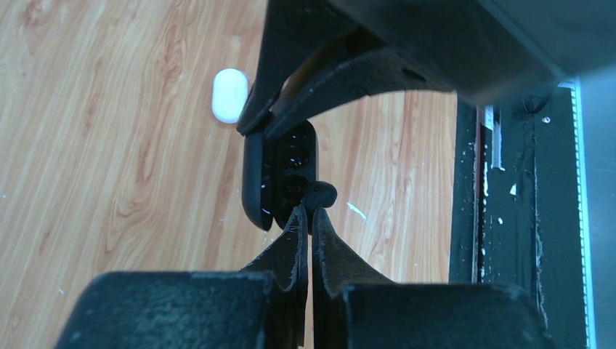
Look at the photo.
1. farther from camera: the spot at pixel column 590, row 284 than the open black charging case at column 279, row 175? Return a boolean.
true
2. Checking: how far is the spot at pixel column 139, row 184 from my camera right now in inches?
14
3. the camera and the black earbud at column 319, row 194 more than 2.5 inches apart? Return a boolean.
true
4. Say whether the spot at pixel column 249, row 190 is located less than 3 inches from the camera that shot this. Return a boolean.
false
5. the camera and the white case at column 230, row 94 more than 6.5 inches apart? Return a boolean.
true
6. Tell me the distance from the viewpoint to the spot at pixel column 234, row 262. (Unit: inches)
13
